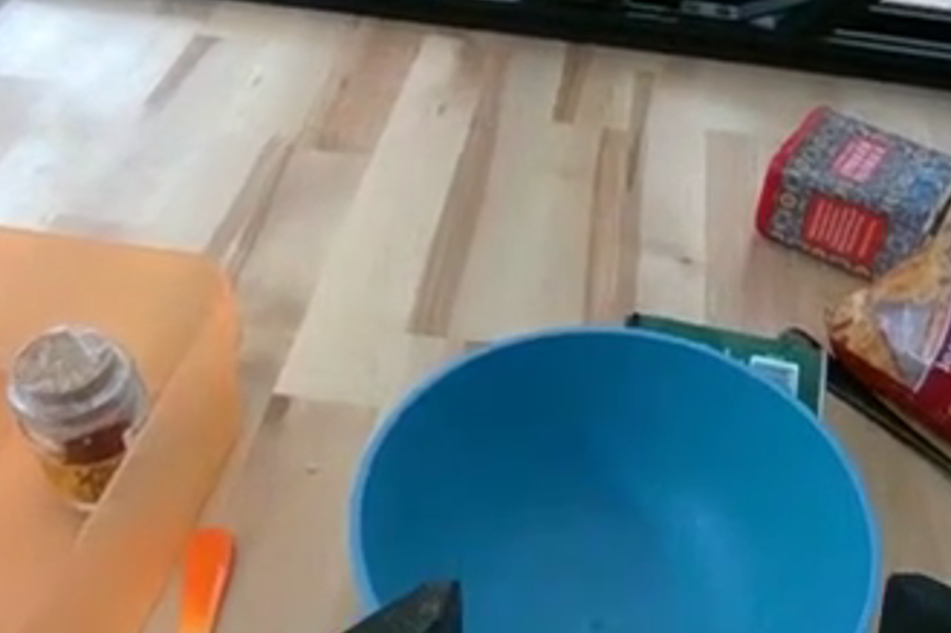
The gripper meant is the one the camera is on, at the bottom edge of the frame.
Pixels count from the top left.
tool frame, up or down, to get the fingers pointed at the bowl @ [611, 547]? Move the gripper down.
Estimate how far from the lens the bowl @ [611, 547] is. The depth is 330 mm.
